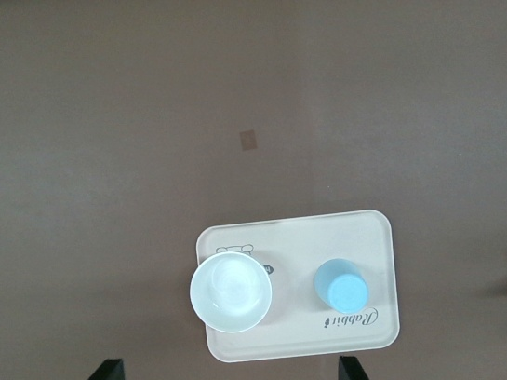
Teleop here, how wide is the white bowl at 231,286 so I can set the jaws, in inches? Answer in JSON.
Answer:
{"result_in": 4.6}
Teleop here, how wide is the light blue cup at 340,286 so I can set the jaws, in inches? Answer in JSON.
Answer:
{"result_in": 2.6}
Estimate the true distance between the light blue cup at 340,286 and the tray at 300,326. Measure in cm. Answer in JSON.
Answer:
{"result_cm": 12.6}
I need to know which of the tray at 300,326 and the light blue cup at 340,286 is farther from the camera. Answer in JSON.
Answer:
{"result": "tray"}
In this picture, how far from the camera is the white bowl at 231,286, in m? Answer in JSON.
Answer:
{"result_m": 0.561}
